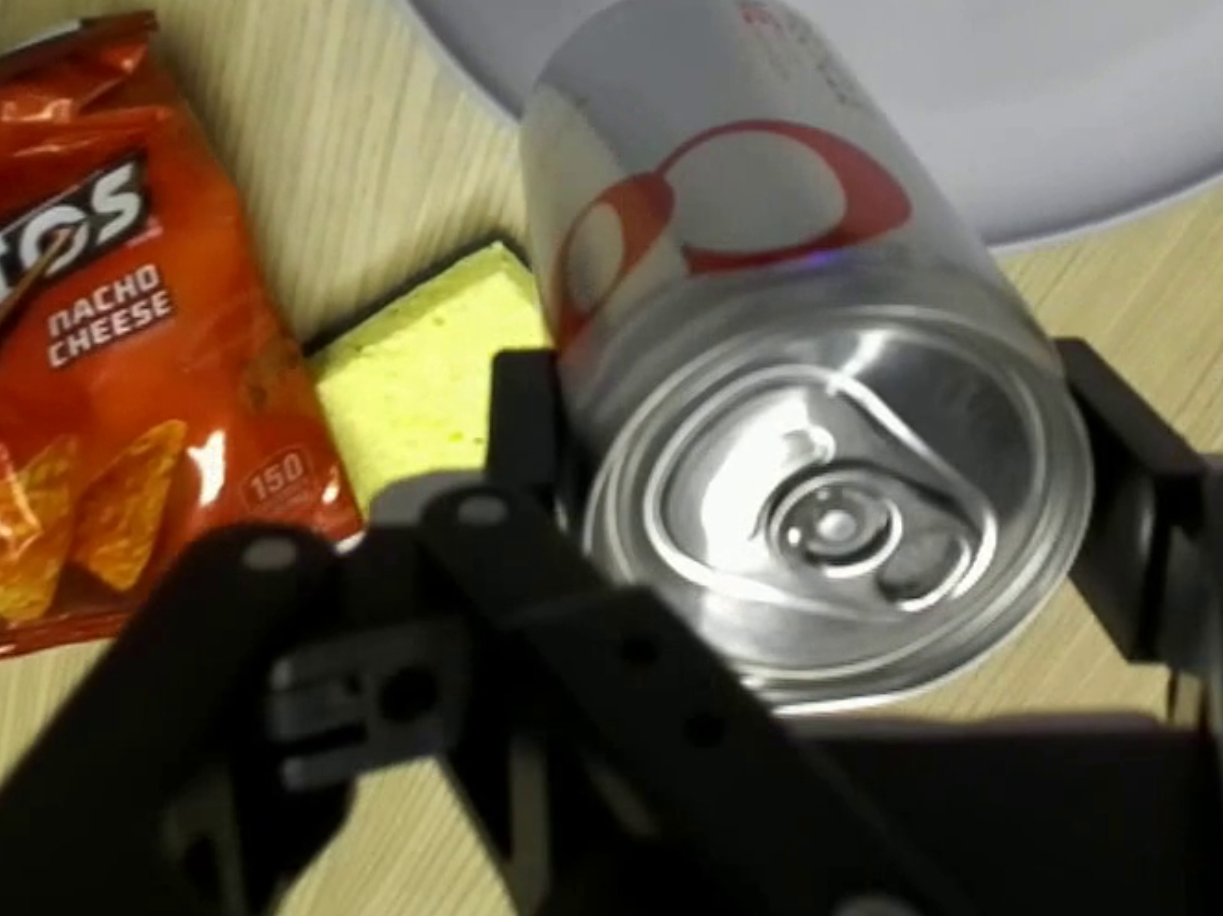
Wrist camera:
What does the silver can measure across?
[A] 2.4 cm [B] 5.3 cm [C] 11.6 cm
B

I'd like the distance from the camera to the yellow sponge.
[A] 50.4 cm [B] 82.4 cm [C] 30.8 cm [D] 18.9 cm
C

In three-dimensional space, how far apart are the silver can located at (806, 361) and the chip bag located at (2, 301)?
[A] 16.3 cm [B] 9.0 cm
A

